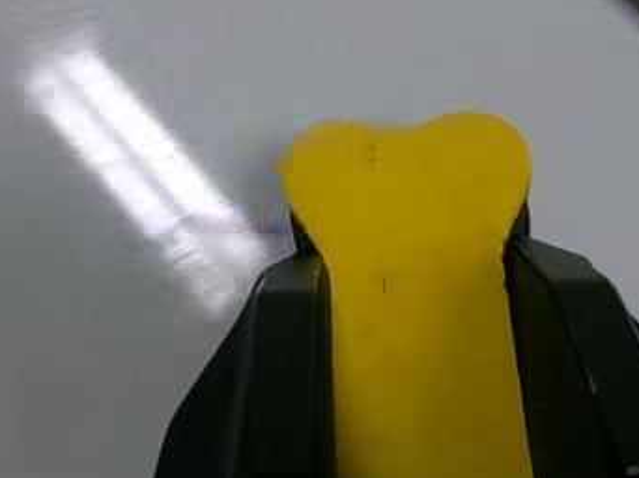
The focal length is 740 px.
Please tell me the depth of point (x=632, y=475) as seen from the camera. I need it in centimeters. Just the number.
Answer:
6.1
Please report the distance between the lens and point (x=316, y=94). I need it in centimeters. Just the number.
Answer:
13.8
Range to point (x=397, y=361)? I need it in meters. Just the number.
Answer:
0.088
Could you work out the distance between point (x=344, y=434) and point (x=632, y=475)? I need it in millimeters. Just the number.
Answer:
33
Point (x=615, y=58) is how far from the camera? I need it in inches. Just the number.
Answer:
5.5
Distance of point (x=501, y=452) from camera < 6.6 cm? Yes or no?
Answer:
no
